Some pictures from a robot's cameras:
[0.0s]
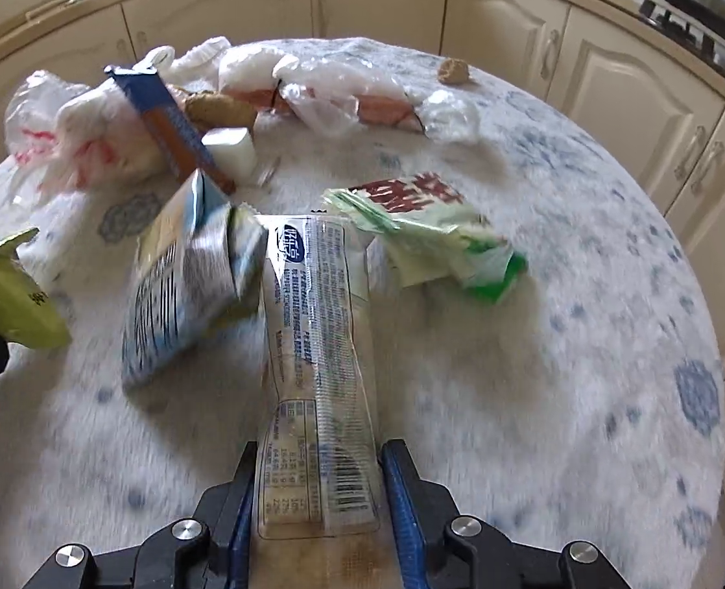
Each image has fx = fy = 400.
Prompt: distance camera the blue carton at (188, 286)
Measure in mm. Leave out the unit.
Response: 98

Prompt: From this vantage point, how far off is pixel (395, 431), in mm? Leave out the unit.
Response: 124

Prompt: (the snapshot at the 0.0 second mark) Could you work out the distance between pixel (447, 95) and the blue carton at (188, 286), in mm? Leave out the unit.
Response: 197

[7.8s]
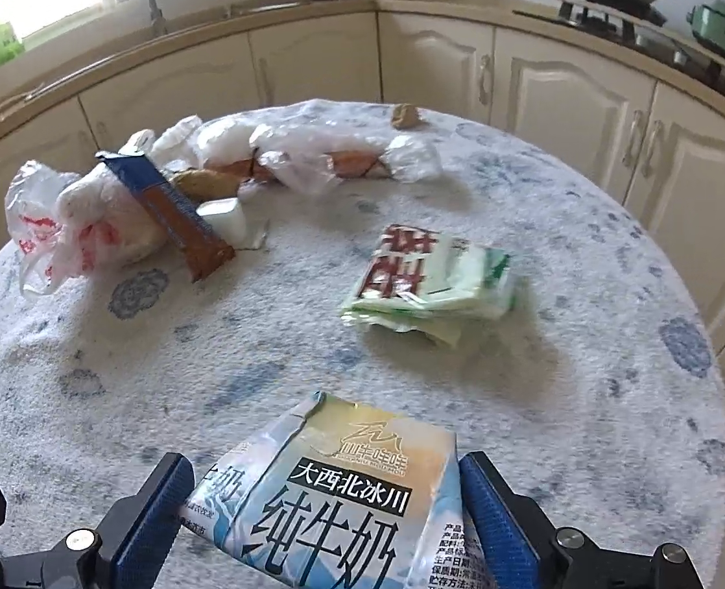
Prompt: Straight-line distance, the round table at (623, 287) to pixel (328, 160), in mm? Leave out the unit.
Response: 186

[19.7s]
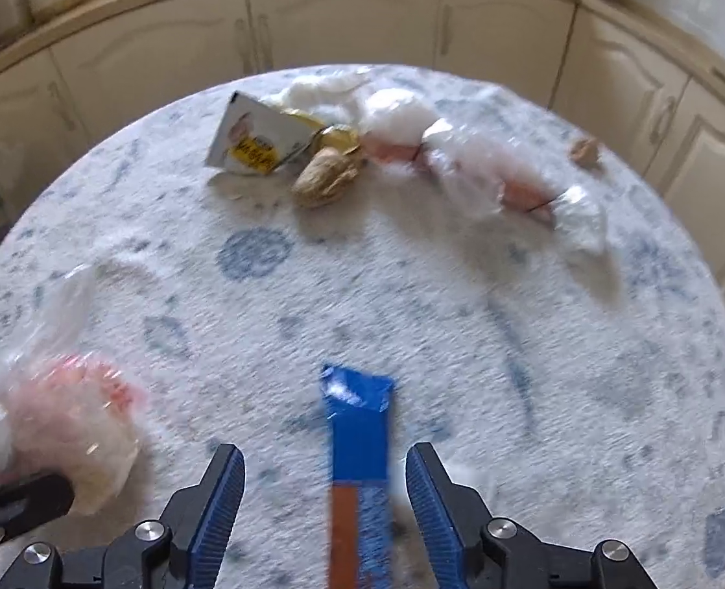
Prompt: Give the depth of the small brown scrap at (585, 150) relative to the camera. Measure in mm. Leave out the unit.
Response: 270

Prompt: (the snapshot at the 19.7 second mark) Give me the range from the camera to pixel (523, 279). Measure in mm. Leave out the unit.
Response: 199

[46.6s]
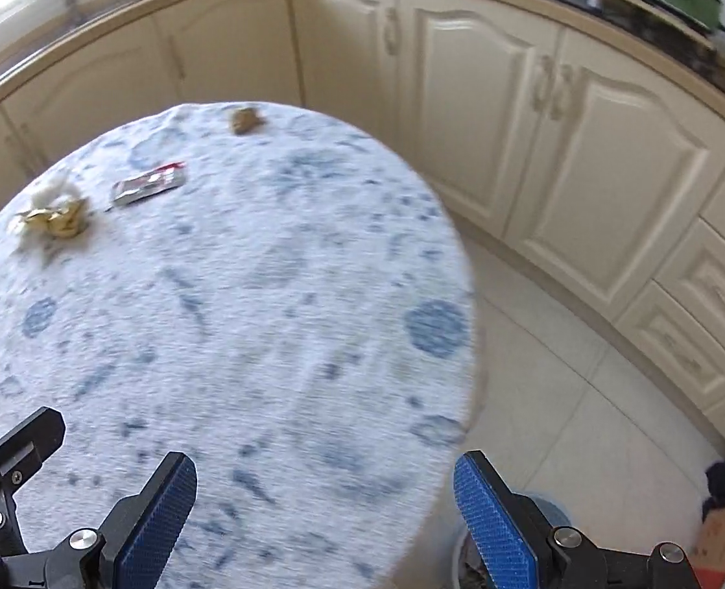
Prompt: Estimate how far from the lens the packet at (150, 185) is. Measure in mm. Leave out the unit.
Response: 319

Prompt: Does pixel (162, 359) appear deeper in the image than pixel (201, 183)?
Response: No.

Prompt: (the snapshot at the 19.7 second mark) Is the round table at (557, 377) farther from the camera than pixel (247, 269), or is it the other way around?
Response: pixel (247, 269)

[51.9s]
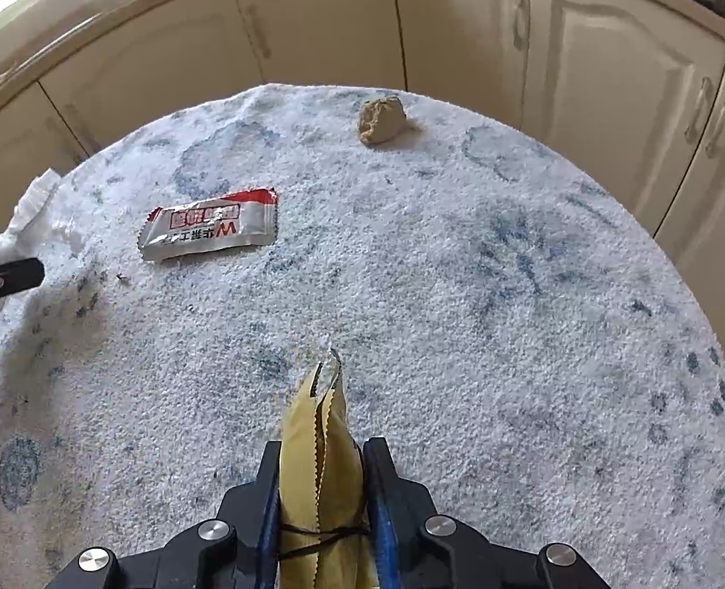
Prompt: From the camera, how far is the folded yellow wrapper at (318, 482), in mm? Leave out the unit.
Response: 86

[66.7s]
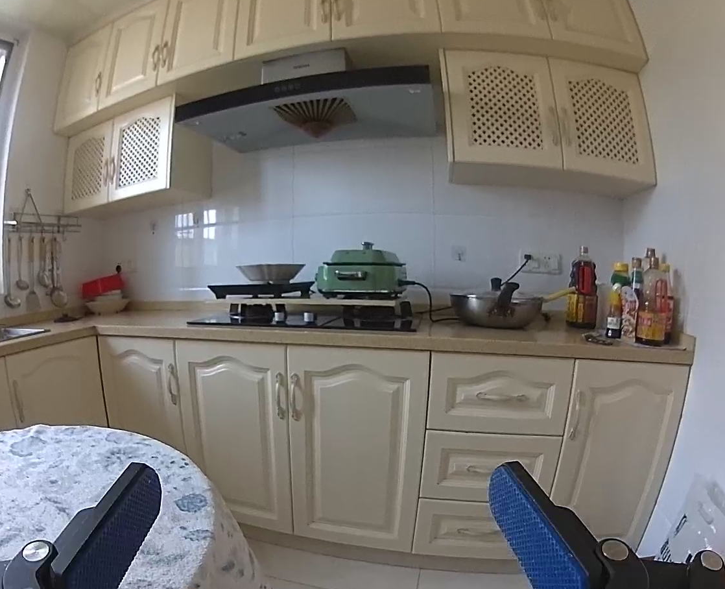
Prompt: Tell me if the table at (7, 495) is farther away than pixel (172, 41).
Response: No.

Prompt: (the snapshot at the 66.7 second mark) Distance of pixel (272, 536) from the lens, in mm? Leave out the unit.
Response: 1167

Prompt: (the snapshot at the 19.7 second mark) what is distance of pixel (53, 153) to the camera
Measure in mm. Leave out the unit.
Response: 703

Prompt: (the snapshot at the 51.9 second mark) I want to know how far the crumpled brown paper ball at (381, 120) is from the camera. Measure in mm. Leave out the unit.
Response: 206

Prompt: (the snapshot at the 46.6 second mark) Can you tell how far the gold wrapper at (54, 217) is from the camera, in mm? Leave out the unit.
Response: 283

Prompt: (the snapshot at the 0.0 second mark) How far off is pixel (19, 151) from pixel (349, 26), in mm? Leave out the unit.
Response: 943

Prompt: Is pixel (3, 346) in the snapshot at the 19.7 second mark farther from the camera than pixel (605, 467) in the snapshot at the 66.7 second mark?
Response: No.

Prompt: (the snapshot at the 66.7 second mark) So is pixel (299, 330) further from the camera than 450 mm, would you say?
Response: Yes.

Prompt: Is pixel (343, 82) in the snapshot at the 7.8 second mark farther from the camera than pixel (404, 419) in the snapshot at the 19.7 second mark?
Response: Yes.

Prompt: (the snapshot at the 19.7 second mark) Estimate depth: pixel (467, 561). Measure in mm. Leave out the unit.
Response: 65

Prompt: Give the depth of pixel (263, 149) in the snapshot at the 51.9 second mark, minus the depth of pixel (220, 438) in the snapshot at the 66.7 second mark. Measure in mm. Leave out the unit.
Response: -940

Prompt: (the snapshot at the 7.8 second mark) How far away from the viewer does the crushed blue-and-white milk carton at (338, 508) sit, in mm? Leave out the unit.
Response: 83

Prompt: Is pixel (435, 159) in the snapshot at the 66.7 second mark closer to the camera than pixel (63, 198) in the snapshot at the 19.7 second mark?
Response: No.

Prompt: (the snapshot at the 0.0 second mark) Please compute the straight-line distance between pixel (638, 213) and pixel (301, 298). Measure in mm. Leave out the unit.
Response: 227

